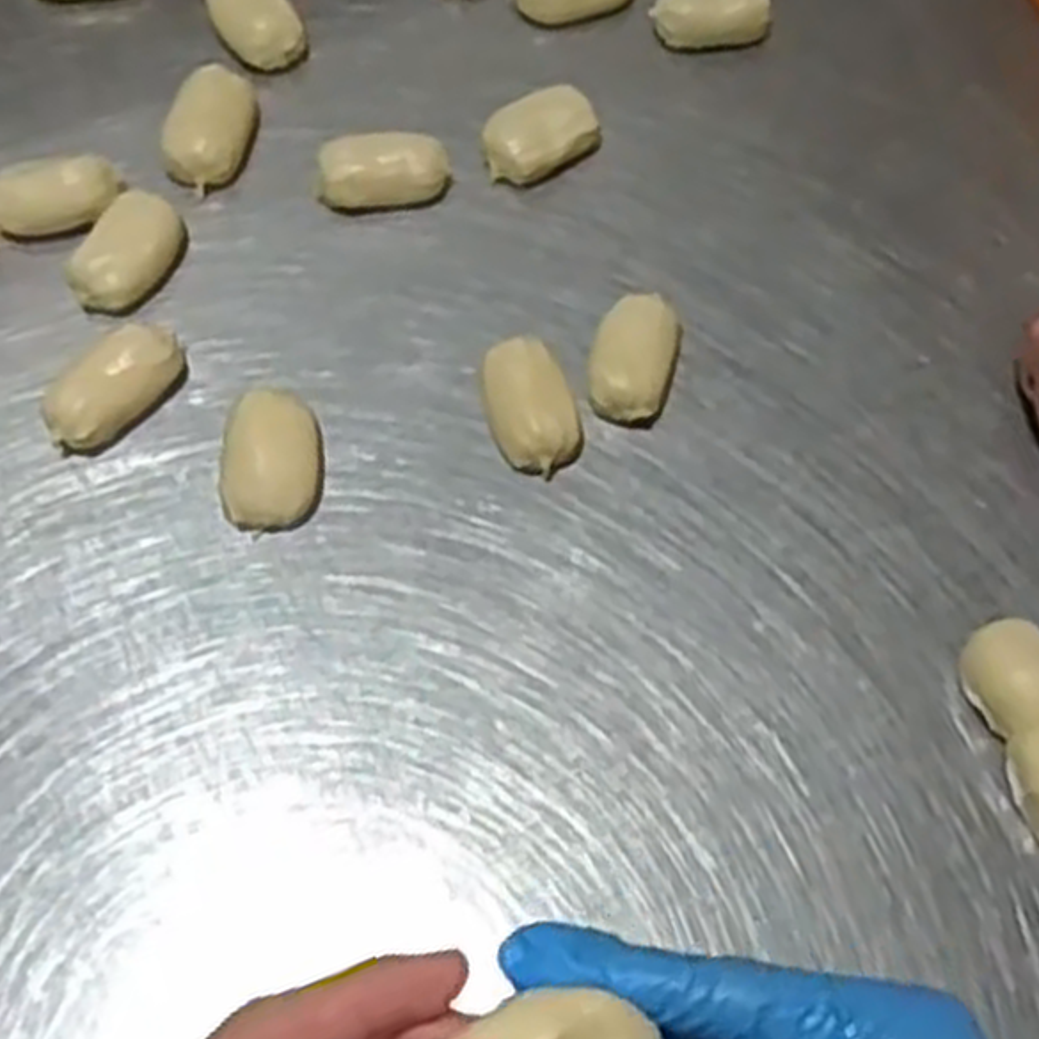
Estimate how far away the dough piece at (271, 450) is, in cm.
61.3
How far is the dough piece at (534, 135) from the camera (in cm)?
72.1
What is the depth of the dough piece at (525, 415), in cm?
63.8
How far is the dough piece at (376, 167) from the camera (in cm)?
69.8
